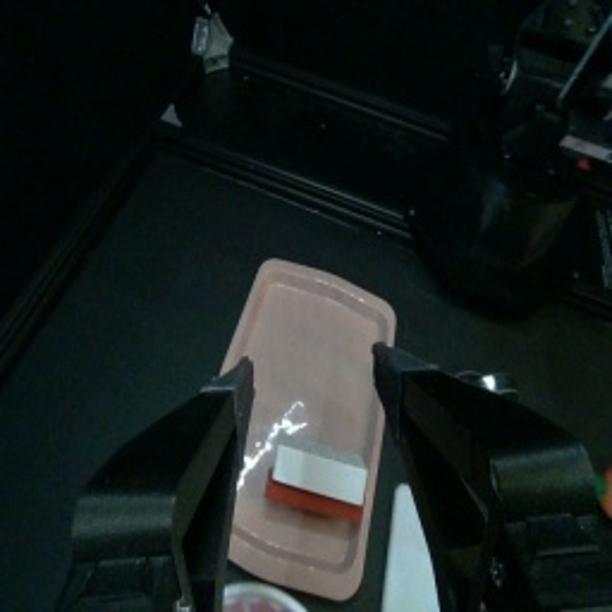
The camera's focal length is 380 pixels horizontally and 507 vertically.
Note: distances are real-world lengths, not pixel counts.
Straight-line distance, pixel (331, 374) to pixel (252, 96)? Round it.

About 13 inches.

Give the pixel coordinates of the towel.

No towel in this image.

Camera distance of pixel (271, 249)? Round it.

About 17 inches.

Say how far pixel (135, 84) is from the pink tray near (300, 335). Round it.

About 12 inches.

